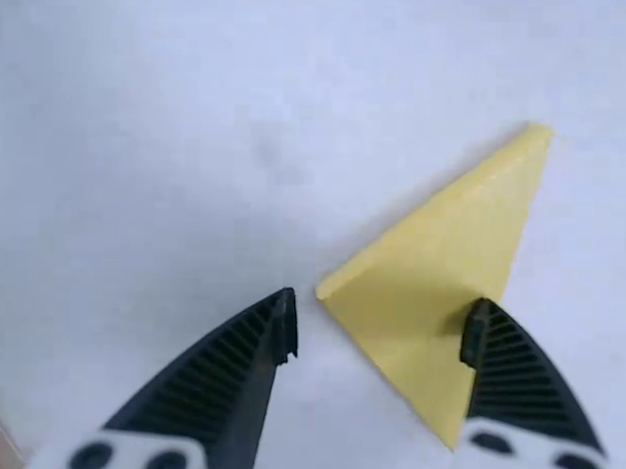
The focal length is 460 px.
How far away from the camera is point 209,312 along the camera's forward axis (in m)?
0.130

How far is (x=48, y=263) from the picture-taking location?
0.125 meters

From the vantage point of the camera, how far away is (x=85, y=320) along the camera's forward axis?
5.23 inches

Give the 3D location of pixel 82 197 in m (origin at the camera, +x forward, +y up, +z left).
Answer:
(0.116, 0.009, 0.057)

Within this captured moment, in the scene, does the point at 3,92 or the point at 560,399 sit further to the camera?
the point at 3,92

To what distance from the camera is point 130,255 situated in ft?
0.403

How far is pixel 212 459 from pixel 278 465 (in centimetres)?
8.8

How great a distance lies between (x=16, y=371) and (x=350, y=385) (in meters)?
0.101

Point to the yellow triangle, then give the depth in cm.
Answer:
[437, 274], 12.7 cm

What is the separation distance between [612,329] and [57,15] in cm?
16.3

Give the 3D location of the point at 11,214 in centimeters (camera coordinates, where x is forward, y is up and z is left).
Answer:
(11.9, 0.5, 7.6)

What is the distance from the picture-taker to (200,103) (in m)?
0.105

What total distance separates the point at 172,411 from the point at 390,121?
7.7 centimetres

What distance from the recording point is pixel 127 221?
0.389 feet

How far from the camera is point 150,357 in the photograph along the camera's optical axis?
13.8 cm

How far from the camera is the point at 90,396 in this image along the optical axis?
0.478ft

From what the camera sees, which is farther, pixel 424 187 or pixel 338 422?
pixel 338 422

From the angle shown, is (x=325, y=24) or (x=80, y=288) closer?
(x=325, y=24)
